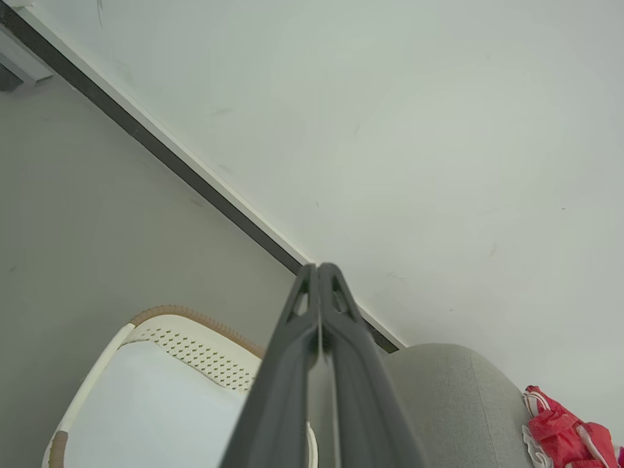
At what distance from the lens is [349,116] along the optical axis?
0.617m

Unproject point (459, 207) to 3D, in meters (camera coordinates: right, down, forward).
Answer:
(0.322, -0.057, 0.691)

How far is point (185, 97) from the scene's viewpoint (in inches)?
25.17

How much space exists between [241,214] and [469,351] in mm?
593

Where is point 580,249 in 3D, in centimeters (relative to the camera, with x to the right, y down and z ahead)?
(61.5, 3.6, 70.6)

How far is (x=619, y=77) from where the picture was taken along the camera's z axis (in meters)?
0.511

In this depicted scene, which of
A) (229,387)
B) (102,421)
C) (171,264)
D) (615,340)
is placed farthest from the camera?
(615,340)

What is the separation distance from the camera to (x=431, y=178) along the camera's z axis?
26.17 inches

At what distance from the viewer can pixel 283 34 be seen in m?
0.553

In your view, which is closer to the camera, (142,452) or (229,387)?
(142,452)

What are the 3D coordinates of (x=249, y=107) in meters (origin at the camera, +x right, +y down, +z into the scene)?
(-0.123, -0.249, 0.634)

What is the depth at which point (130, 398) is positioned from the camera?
15.31 inches

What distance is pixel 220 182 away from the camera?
28.94 inches

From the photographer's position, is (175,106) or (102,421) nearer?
(102,421)

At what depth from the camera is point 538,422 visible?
0.515 m

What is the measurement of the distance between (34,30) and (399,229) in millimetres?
835

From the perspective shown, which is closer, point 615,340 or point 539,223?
point 539,223

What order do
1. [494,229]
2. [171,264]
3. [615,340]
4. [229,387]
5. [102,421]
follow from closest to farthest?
1. [102,421]
2. [229,387]
3. [171,264]
4. [494,229]
5. [615,340]

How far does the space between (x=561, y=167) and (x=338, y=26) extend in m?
0.497

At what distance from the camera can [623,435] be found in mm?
1136

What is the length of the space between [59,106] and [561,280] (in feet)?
3.834

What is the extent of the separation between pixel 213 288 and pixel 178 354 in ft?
0.666

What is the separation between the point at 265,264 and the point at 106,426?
1.625ft
